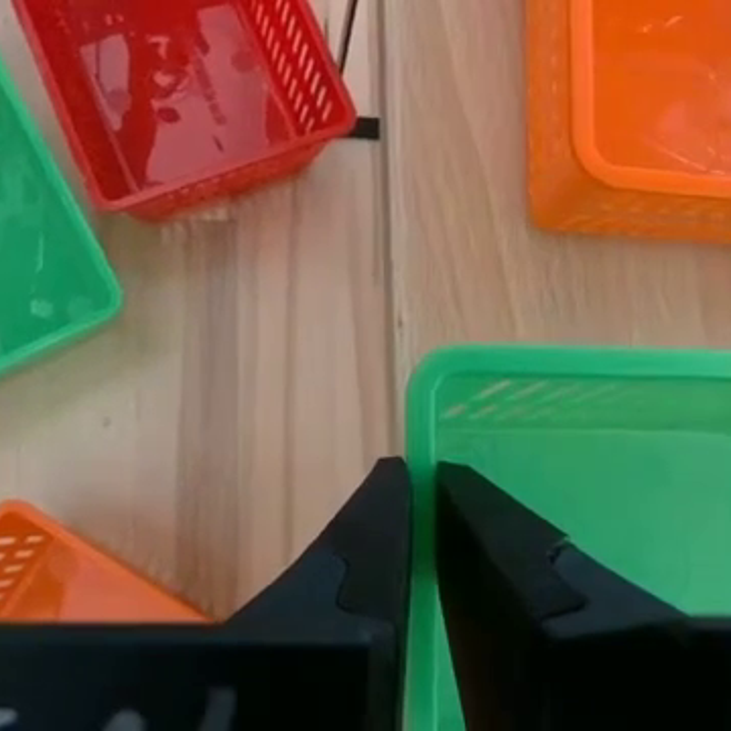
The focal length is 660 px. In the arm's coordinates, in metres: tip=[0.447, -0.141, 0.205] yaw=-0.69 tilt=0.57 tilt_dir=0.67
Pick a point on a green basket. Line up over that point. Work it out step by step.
Green basket: pixel (693, 506)
Spot straight below the gripper: (324, 494)
Gap right in the picture ≈ 0.093 m
Gap up in the picture ≈ -0.004 m
Picture right, in the arm's axes = (cos(yaw), sin(yaw)) = (cos(-0.69), sin(-0.69)) = (0.771, -0.637)
Picture up, in the arm's axes = (-sin(yaw), cos(yaw)) = (0.637, 0.771)
Move = gap right × picture right + gap up × picture up = 0.093 × (0.771, -0.637) + (-0.004) × (0.637, 0.771) = (0.069, -0.062) m
New position = tip + move = (0.447, -0.141) + (0.069, -0.062) = (0.516, -0.203) m
Length of the move = √(0.069² + (-0.062)²) = 0.093 m
Already lined up (within 0.02 m)? 0.093 ≥ 0.02, so no
